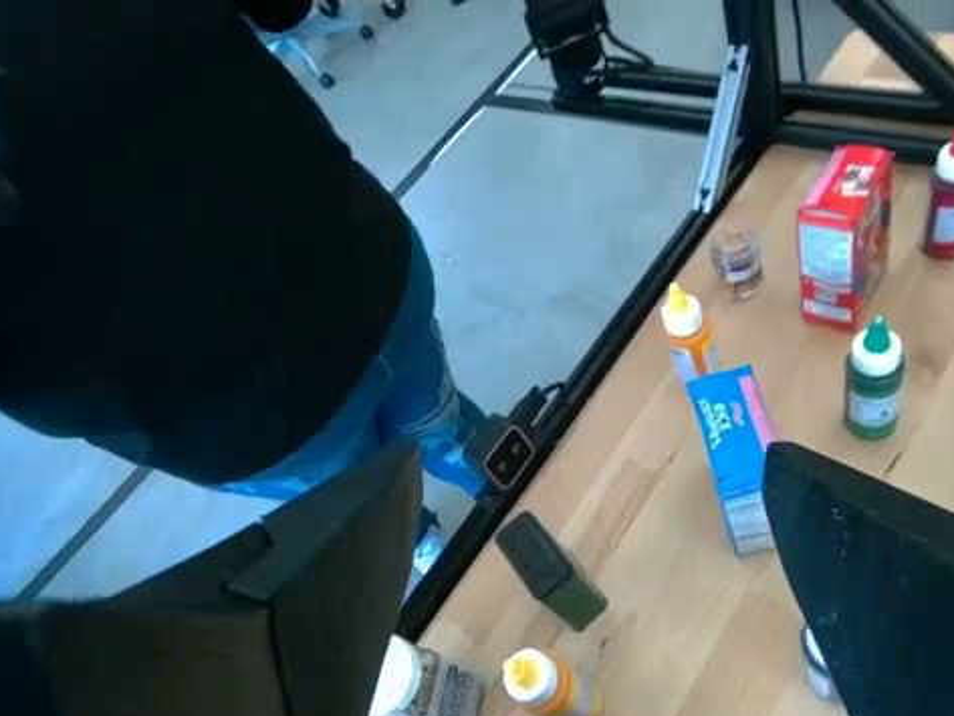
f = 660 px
> Are my finger tips less than 50 cm off from the red box at pixel <844, 214>? Reply YES or NO.
YES
